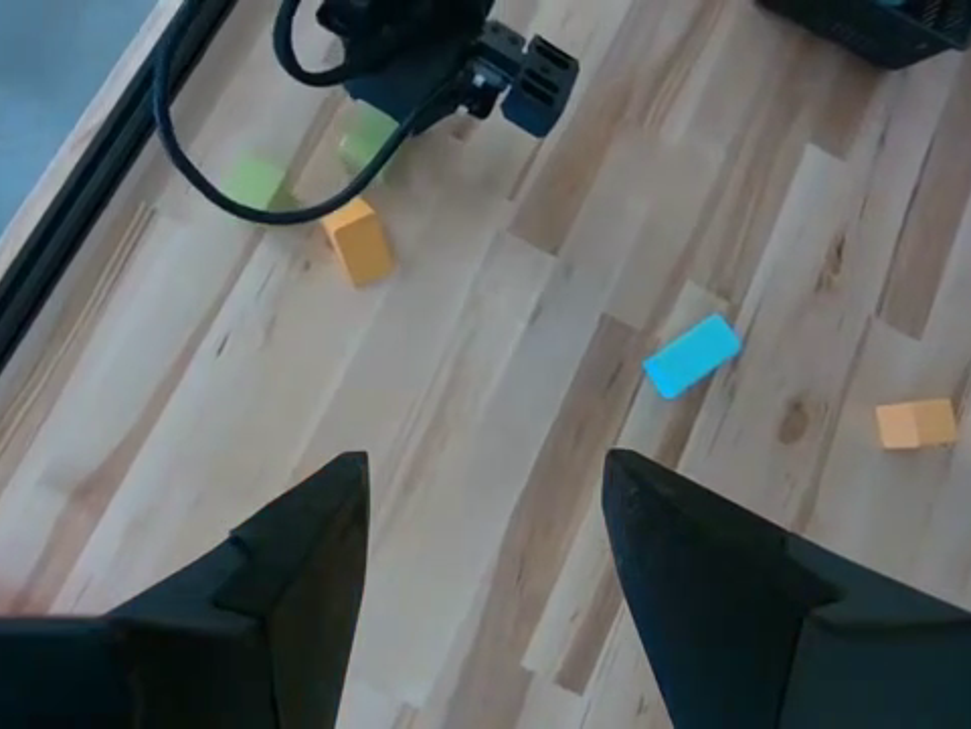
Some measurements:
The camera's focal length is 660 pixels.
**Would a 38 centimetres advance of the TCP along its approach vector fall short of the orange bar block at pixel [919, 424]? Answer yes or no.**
no

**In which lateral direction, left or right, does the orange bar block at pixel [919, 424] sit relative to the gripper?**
right

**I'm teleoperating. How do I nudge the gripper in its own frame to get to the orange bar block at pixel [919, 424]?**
30.6 centimetres to the right / 12.3 centimetres down / 29.3 centimetres forward

